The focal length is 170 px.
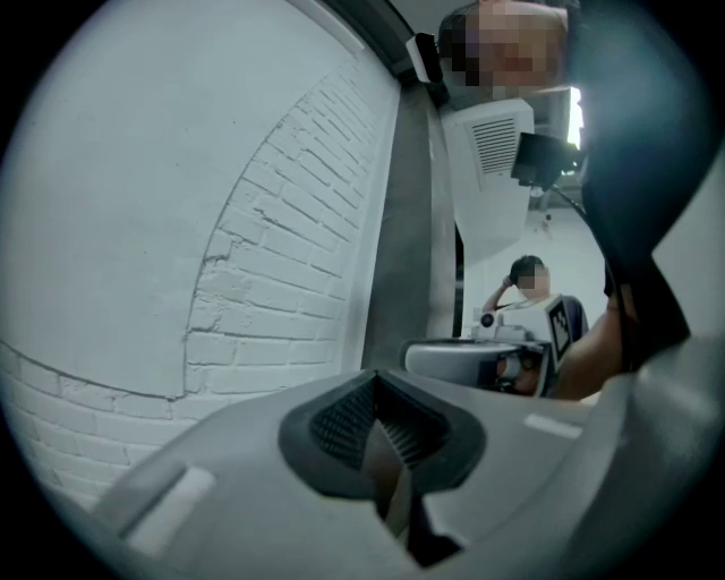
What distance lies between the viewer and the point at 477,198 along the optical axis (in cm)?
198.0

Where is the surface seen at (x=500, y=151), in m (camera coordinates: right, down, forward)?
(1.421, -1.439, 1.229)

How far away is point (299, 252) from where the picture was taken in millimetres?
408

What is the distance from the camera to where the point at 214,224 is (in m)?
0.25

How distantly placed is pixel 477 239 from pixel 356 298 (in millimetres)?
3246

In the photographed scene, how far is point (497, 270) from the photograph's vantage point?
2.51 m

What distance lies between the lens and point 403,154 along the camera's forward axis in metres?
0.67

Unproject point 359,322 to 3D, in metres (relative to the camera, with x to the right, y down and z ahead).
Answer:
(-0.019, 0.114, 0.545)

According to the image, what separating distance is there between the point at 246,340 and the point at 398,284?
0.42 m

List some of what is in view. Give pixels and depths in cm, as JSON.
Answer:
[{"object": "brick wall", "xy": [282, 262], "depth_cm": 37.3}]

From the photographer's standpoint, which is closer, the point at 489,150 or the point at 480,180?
the point at 489,150

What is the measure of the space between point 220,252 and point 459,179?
2.44m

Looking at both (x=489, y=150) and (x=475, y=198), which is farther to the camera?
(x=475, y=198)

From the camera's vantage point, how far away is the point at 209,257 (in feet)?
0.81

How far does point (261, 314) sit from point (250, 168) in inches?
12.99

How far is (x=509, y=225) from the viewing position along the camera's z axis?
227.6 cm

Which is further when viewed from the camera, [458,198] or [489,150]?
[458,198]

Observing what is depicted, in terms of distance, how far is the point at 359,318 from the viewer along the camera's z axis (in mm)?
547
